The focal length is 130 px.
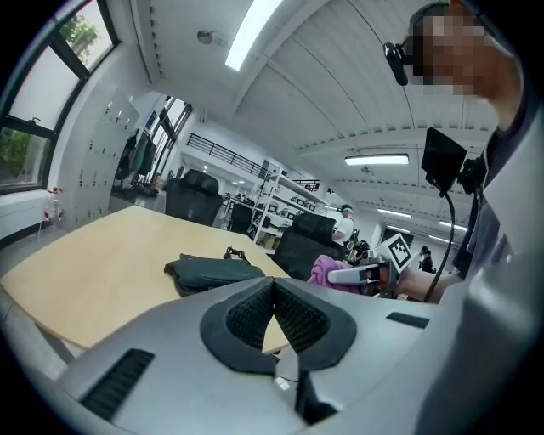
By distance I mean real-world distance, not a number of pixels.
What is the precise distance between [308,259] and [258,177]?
5.39 m

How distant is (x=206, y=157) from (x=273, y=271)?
644.8 cm

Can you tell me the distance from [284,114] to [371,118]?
153.8 centimetres

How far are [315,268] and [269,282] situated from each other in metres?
0.18

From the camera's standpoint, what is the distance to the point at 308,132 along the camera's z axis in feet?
8.03

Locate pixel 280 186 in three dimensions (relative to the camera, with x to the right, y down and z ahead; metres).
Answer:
(0.180, -0.644, 2.757)

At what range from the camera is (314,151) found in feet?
9.37

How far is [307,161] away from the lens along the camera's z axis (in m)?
3.74

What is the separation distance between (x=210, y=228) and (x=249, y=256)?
0.49 meters

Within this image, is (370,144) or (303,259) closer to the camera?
(303,259)

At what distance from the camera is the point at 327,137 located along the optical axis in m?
2.33

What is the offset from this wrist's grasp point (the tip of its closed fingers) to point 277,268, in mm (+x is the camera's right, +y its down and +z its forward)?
(24, 250, 592)

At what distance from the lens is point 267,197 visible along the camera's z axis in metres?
2.82

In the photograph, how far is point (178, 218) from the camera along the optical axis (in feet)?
2.92

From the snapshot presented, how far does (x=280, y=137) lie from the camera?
117.46 inches

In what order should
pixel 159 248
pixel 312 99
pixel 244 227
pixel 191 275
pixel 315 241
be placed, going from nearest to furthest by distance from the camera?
pixel 191 275, pixel 159 248, pixel 315 241, pixel 312 99, pixel 244 227

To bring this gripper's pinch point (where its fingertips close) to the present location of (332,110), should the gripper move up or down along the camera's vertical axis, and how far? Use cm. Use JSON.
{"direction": "up", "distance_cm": 175.0}

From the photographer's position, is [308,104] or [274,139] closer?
[308,104]

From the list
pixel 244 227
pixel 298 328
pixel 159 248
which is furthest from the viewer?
pixel 244 227

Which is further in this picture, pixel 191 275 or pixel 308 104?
pixel 308 104

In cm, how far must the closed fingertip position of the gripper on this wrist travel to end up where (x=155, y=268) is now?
44.8

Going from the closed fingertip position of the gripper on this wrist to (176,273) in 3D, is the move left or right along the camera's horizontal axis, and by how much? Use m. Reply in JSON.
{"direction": "left", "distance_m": 0.278}

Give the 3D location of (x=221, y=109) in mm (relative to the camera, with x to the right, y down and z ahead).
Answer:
(-1052, -2236, 2127)

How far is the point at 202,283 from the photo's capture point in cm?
30.0

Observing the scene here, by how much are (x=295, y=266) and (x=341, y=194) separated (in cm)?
460.4

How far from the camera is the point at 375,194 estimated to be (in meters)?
3.76

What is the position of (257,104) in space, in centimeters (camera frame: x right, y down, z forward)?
(-26.7, -214.8, 202.0)
